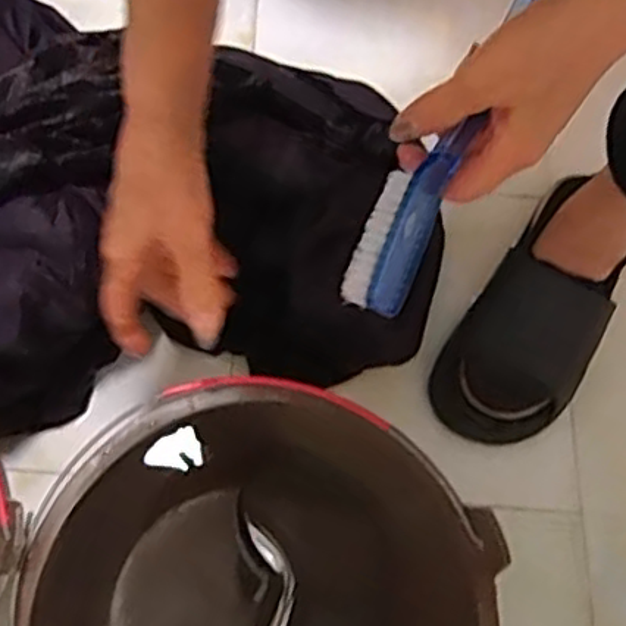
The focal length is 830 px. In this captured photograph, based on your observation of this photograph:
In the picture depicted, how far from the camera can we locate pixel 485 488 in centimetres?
72.1

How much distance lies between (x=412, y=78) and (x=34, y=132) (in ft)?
1.38

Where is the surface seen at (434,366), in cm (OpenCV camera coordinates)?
(10.3, 4.6, 75.3)

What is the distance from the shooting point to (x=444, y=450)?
0.73 metres

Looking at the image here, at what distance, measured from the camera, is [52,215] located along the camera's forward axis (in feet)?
1.94

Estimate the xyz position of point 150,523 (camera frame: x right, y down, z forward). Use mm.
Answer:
(-124, 158, 621)

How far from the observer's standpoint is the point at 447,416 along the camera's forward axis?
742 mm

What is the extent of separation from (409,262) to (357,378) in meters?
0.28

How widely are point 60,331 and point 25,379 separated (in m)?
0.05

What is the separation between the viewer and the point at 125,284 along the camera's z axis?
1.582 ft

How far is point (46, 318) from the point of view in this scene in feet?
1.93

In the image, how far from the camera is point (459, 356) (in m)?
0.75

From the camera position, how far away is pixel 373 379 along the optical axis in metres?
0.74

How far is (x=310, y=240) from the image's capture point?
690 millimetres

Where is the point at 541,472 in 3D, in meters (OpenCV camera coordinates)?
(0.187, 0.132, 0.728)
